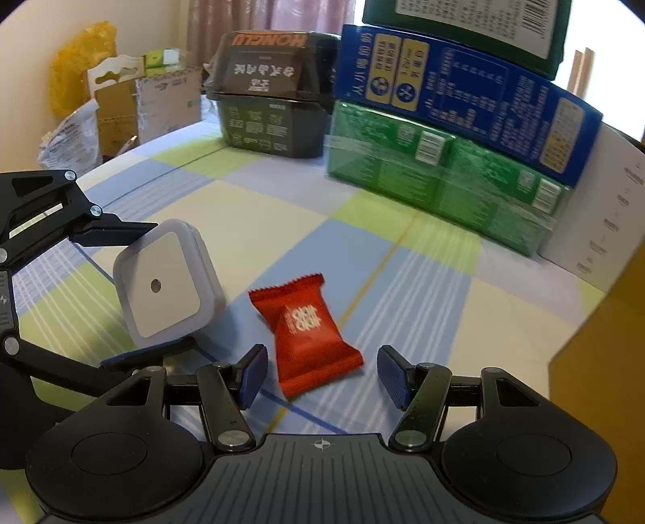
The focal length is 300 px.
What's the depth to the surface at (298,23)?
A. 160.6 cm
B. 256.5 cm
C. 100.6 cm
C
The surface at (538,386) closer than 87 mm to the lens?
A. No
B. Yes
A
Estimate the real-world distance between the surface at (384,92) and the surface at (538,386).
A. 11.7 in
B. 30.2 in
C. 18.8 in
A
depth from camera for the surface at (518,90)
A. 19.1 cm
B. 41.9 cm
A
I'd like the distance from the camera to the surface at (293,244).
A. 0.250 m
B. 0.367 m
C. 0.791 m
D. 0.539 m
A
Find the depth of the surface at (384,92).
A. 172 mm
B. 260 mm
B
